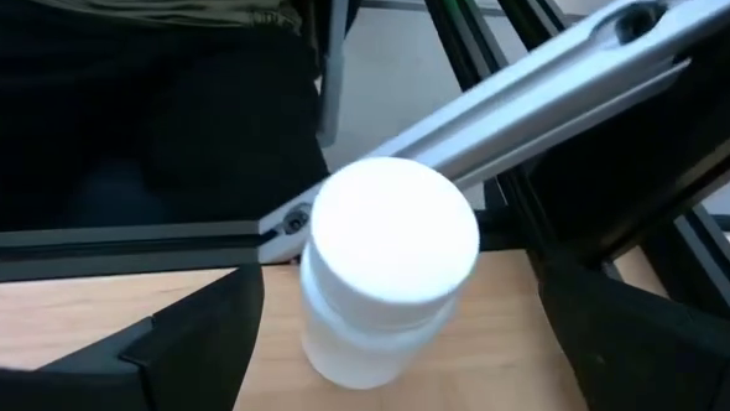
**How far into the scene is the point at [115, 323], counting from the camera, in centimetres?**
13.8 centimetres.

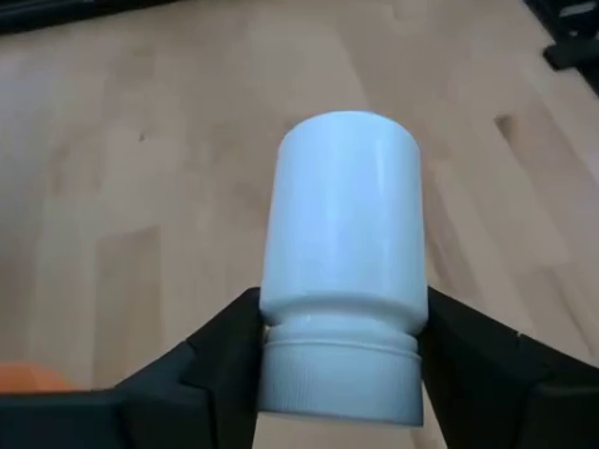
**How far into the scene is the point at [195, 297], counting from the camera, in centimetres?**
28.0 centimetres.

